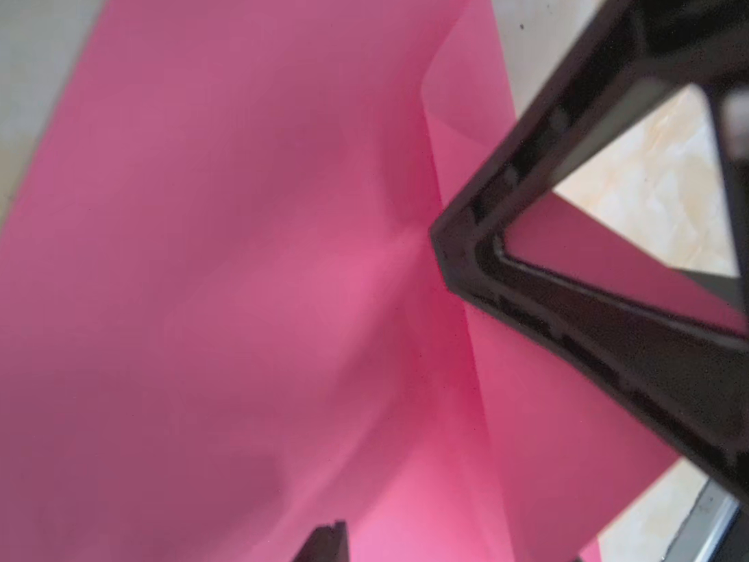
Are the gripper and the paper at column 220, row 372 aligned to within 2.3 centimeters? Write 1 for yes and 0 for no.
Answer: 0
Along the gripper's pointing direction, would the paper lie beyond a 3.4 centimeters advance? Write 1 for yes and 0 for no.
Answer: 0
